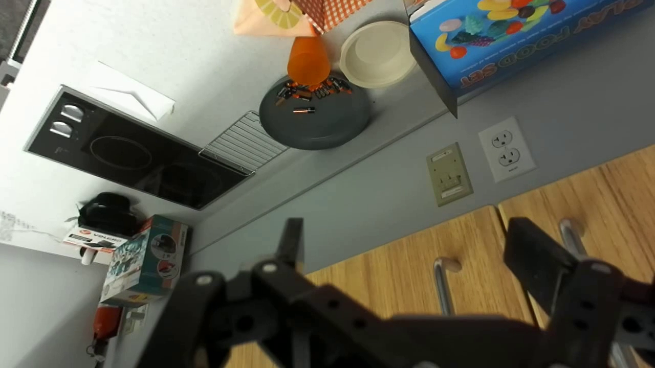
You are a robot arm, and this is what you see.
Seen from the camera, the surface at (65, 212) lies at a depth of 1.246 m.
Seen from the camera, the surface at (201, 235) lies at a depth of 1.303 m.
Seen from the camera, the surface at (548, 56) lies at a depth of 0.669 m.
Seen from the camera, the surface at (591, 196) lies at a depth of 0.225 m.
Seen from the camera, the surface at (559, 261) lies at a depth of 0.125 m.
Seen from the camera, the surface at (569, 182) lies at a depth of 0.236 m.
